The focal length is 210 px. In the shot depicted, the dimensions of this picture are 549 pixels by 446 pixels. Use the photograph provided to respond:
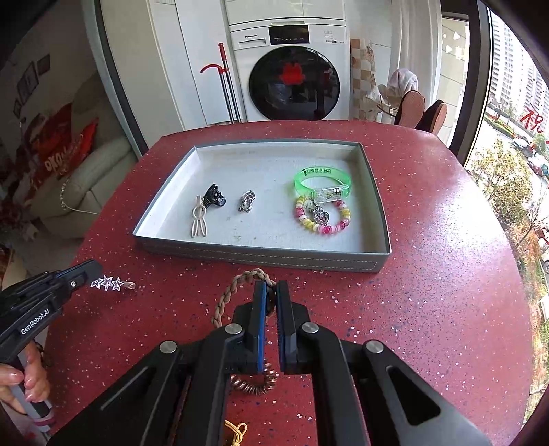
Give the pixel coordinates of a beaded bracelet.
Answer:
(323, 216)

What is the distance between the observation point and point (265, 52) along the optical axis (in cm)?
77.4

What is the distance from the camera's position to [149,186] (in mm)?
352

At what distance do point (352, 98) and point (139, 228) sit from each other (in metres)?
1.270

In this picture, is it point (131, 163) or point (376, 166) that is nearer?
point (376, 166)

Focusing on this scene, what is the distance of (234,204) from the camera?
27.6 centimetres

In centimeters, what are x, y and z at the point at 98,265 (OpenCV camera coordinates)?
(-16.5, 3.1, 15.5)

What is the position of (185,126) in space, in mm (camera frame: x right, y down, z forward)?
(-417, -539, 905)

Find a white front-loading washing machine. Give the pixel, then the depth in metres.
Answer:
[292, 72], 0.857 metres

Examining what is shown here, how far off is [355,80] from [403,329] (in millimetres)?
1263

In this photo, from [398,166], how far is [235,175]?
0.276m

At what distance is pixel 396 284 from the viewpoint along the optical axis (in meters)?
0.185

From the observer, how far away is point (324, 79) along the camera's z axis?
0.869 metres

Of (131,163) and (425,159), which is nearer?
(425,159)

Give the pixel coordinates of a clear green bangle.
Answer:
(321,178)

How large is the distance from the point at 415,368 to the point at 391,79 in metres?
1.040

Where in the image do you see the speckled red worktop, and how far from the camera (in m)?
[429, 240], 0.208 m

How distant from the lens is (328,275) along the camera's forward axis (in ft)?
0.666

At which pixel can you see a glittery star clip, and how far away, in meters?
(112, 283), 0.175 meters

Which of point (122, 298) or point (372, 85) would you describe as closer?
point (122, 298)

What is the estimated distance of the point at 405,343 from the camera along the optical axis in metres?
0.147

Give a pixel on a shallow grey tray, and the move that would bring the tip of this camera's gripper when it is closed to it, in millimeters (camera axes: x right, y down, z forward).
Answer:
(261, 256), offset (-8, -16, 70)

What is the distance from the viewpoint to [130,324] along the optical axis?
0.188 metres
